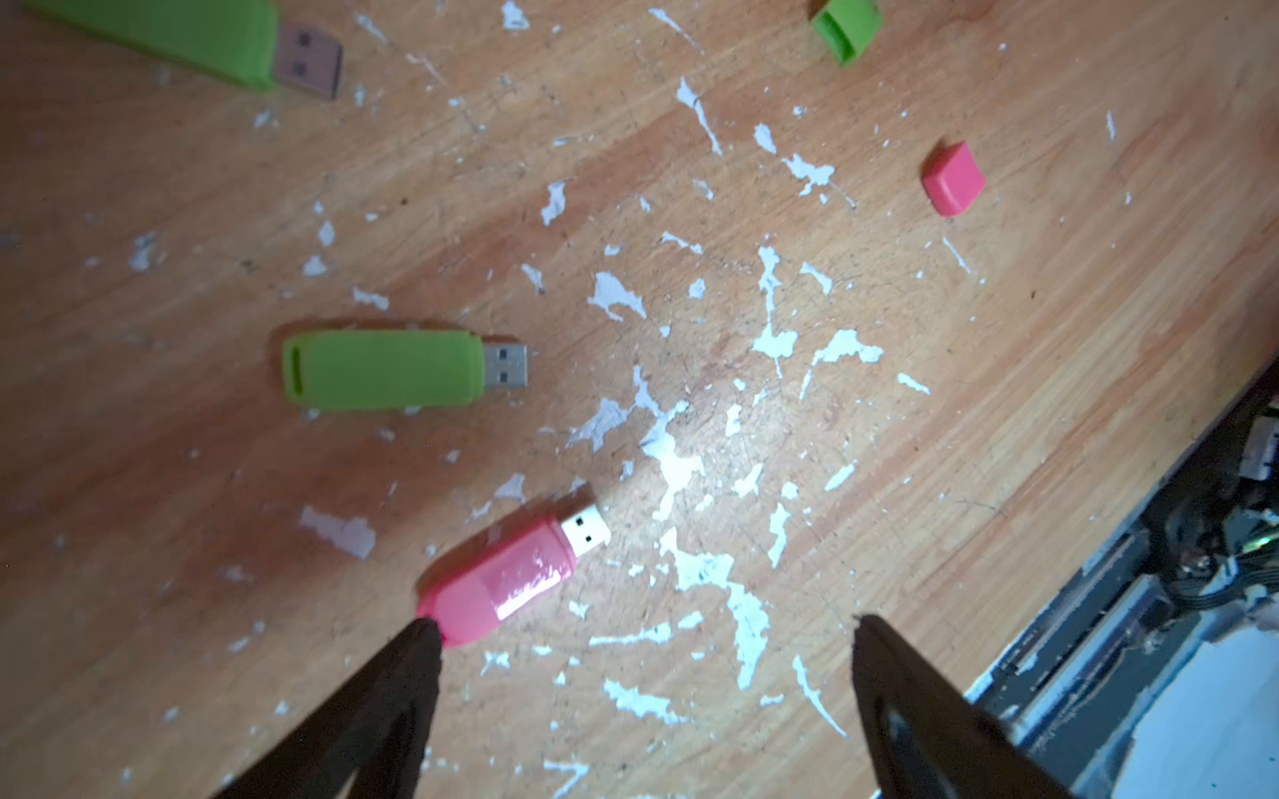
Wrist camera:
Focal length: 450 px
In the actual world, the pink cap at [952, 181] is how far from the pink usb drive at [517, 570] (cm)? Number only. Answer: 19.3
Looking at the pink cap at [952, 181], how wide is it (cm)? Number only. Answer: 2.0
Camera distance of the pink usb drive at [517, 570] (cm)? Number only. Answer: 12.7
